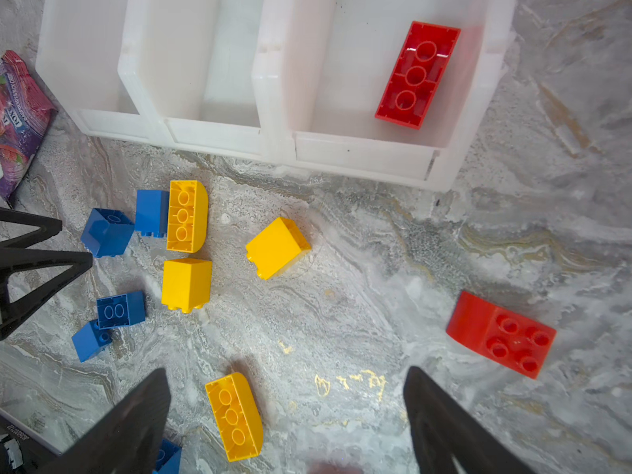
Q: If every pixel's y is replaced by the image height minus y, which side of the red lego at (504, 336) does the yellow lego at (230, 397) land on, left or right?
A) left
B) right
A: A) left
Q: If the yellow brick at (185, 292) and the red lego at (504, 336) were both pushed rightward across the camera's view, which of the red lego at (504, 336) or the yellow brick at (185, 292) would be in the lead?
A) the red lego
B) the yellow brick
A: A) the red lego
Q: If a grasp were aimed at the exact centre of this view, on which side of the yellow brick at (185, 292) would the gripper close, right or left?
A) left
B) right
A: B) right
